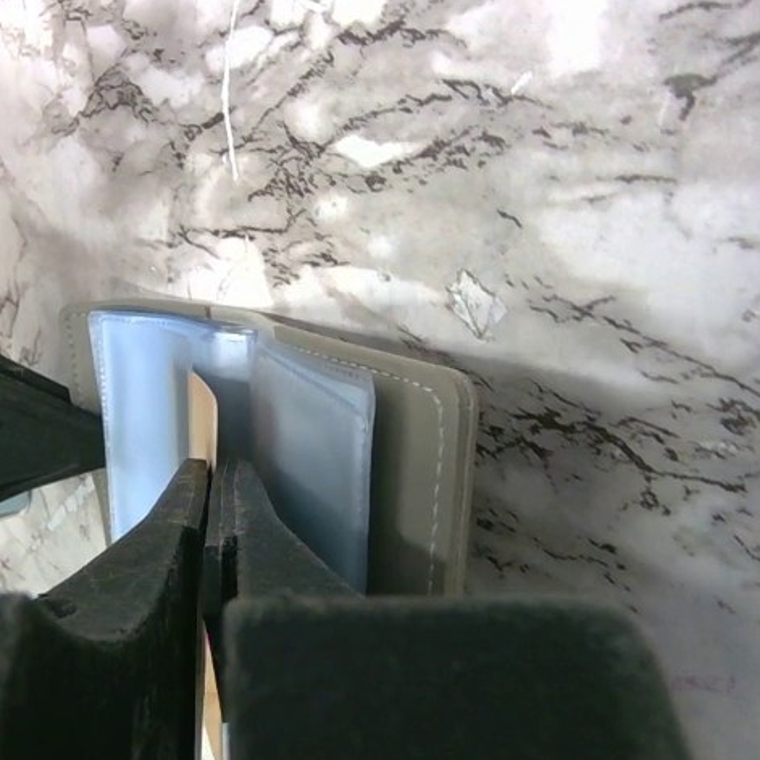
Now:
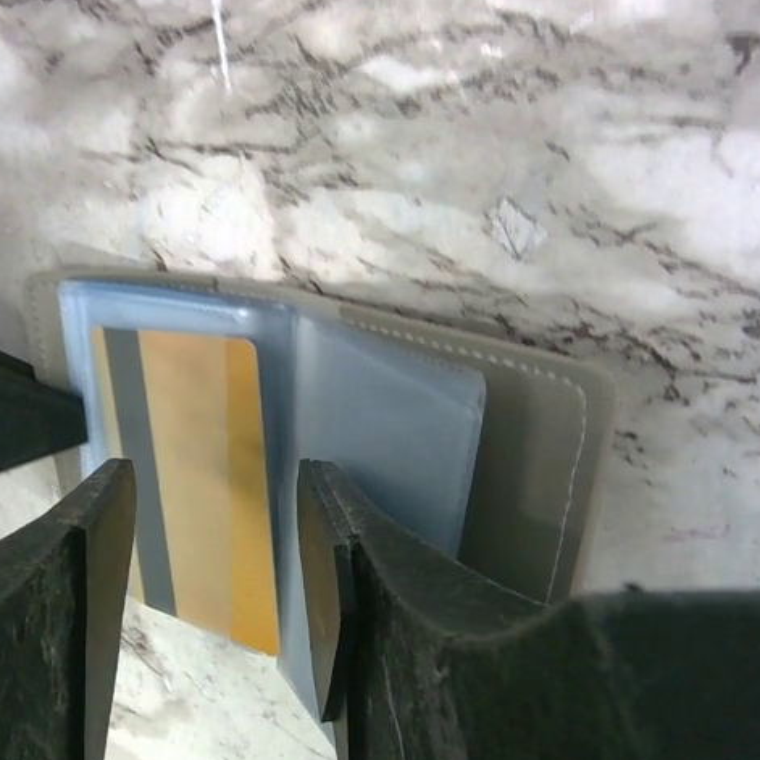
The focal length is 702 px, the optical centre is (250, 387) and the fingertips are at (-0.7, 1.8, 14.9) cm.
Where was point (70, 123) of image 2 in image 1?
[127, 215]
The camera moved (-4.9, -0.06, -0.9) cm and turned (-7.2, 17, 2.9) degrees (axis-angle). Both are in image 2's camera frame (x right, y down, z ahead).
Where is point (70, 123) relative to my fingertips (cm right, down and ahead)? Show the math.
Same point in image 1: (127, 215)
Lens distortion: small
Without the rotation = (127, 215) rotated by (7.2, -17, -2.9) degrees = (-131, 106)
Shift in x = -131 - 70 = -201 px
Pixels from centre = -131 - 250 = -381 px
Depth = (focal length * move right - pixels from centre * move ahead) / shift = (702 * (-4.9) - (-381) * (-0.9)) / (-201) = (-3439.8 - 342.9) / (-201) = -3782.7 / (-201) = 18.8 cm
Right of the camera = (x - centre x) * depth / focal length = (70 - 250) * 18.8 / 702 = -4.8 cm
Down from the camera = (y - centre y) * depth / focal length = (123 - 387) * 18.8 / 702 = -7.1 cm
From the fingertips = (right, down, depth) - fingertips = (-4.8, -7.1, 18.8) - (-0.7, 1.8, 14.9) = (-4.1, -8.9, 3.9) cm
Would closing now pinch that exact spot? no
